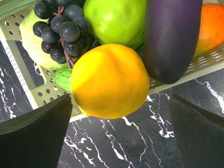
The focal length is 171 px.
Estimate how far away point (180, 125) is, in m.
0.118
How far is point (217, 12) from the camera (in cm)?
17.0
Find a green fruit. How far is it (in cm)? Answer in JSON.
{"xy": [116, 12], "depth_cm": 16.1}
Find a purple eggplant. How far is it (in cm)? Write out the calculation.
Location: (170, 27)
Edge pixels: (145, 29), (199, 33)
Size in the image = sqrt((199 - 145)**2 + (33 - 29)**2) = 54 px
Actual size ~ 4.6 cm
Depth = focal length * actual size / size in the image = 171 * 4.6 / 54 = 14.6 cm
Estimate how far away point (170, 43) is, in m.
0.141
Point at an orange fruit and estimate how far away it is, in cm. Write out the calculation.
Location: (215, 24)
Edge pixels: (213, 49), (220, 4)
Size in the image = sqrt((220 - 213)**2 + (49 - 4)**2) = 46 px
Actual size ~ 4.5 cm
Depth = focal length * actual size / size in the image = 171 * 4.5 / 46 = 16.7 cm
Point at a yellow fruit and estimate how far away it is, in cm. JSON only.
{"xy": [109, 80], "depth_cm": 13.6}
